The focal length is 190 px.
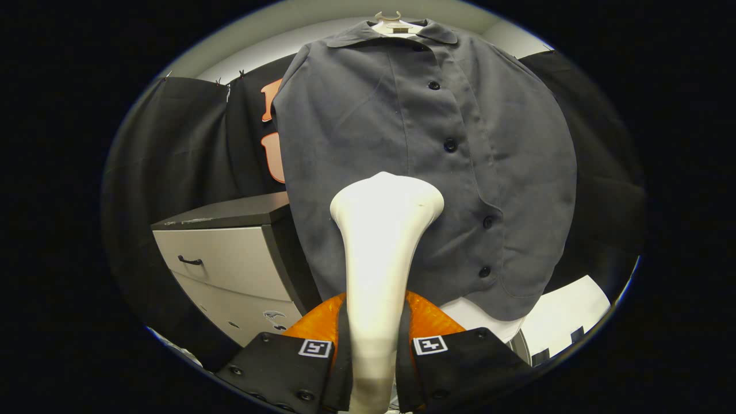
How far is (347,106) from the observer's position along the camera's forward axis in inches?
7.57

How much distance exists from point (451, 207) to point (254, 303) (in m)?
0.370

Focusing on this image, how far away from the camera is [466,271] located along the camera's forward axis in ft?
0.659

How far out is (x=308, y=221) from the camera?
0.664 ft

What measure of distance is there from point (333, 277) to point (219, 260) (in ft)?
0.733

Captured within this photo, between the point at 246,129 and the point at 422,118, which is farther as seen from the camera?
the point at 246,129

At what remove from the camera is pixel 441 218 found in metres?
0.197

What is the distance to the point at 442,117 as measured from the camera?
0.179m

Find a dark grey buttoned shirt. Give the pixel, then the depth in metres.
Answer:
(368, 126), 0.195 metres

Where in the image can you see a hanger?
[391, 23]

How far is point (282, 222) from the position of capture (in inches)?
9.00

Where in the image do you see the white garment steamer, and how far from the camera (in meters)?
(382, 230), 0.125 meters

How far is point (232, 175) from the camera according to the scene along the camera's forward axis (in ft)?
3.090

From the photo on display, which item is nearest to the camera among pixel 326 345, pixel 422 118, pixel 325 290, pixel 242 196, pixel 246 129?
pixel 326 345

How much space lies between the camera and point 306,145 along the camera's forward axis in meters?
0.199

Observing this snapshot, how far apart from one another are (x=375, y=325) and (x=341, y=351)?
1.23 inches

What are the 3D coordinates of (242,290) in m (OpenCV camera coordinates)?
(-0.231, 0.156, 0.251)

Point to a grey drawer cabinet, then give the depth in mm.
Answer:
(230, 270), 239 mm

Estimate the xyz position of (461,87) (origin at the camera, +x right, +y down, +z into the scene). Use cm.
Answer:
(11.6, -18.9, 16.9)

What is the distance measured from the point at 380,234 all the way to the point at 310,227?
0.358 feet

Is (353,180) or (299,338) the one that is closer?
(299,338)
